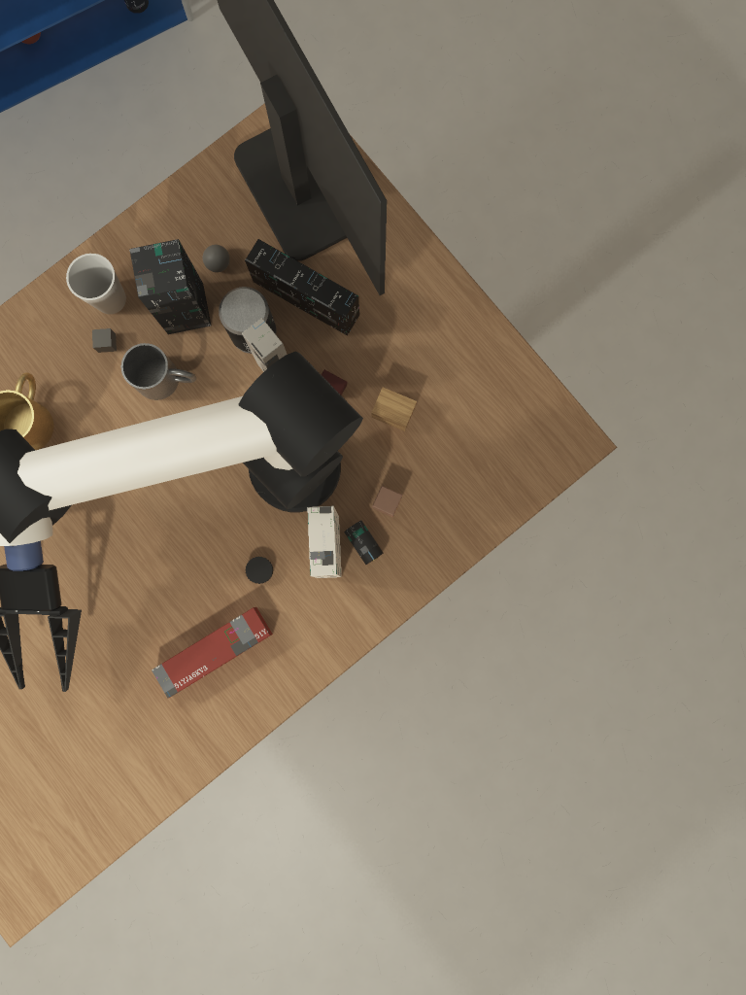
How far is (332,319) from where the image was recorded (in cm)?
139.9

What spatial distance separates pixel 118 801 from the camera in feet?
4.496

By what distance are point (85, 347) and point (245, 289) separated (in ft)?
0.972

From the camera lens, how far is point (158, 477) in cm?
116.3

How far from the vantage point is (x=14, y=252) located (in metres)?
2.286

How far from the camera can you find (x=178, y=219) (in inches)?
57.79

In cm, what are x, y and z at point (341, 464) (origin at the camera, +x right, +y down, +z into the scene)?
(-5.0, -5.1, 142.4)

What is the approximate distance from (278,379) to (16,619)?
53.2 cm

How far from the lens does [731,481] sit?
221.7cm

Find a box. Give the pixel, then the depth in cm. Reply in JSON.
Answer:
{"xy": [212, 652], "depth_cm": 135.7}

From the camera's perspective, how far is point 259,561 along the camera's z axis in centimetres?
139.2

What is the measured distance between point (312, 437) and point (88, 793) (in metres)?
0.688

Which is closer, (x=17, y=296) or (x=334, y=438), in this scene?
(x=334, y=438)

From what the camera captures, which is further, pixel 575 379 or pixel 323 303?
pixel 575 379

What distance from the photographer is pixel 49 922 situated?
2113mm

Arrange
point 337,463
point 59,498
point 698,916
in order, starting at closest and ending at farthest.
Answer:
1. point 59,498
2. point 337,463
3. point 698,916

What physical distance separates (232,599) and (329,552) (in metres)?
0.240

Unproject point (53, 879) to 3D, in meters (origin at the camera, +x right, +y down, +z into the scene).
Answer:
(-0.478, 0.572, 1.359)
